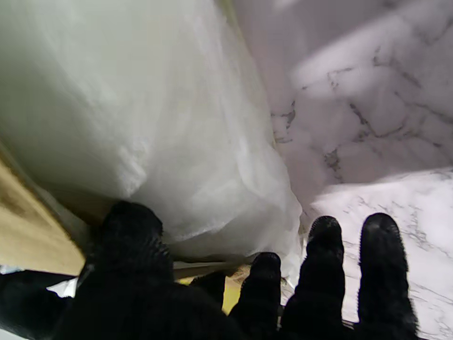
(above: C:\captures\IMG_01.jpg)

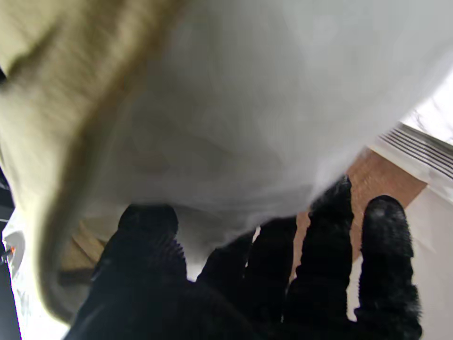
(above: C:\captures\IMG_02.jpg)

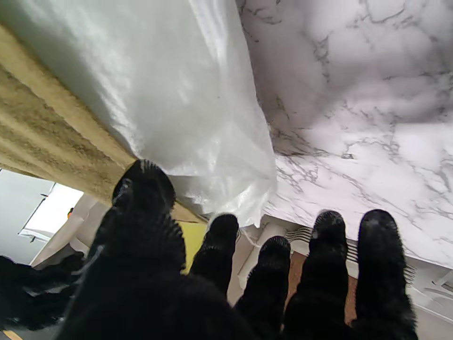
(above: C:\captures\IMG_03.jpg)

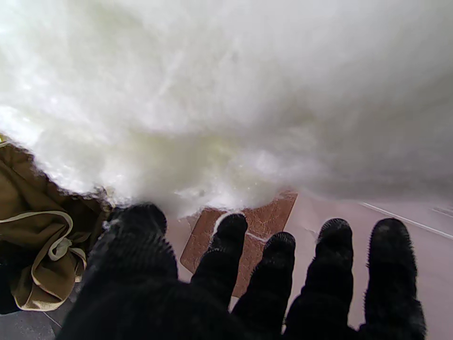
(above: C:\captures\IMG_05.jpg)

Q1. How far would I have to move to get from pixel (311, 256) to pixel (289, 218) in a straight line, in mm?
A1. 74

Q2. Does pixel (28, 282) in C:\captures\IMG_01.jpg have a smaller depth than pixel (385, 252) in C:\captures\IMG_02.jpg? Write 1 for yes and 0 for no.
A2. 0

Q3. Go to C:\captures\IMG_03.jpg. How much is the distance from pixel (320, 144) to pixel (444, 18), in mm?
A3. 135

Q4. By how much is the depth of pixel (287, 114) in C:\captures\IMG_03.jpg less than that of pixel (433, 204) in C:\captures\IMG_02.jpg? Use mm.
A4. 169

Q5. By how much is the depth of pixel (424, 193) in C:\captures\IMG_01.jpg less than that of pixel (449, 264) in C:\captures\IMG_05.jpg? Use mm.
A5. 215

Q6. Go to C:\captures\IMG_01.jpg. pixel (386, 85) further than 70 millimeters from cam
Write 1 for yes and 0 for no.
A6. 1

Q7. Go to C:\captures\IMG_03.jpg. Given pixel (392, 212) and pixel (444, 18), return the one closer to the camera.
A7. pixel (444, 18)

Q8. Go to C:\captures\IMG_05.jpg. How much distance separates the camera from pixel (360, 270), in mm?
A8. 396

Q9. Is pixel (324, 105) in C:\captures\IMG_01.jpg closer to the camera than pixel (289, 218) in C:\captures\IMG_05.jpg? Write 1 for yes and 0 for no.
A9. 1

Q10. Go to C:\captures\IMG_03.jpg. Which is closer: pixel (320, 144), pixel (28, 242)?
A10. pixel (320, 144)

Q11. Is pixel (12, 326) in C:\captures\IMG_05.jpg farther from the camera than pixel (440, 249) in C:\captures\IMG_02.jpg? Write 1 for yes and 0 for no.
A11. 1

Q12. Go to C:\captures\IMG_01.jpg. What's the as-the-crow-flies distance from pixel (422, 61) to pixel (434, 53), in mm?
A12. 4

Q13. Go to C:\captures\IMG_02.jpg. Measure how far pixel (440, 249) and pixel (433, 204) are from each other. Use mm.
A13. 71

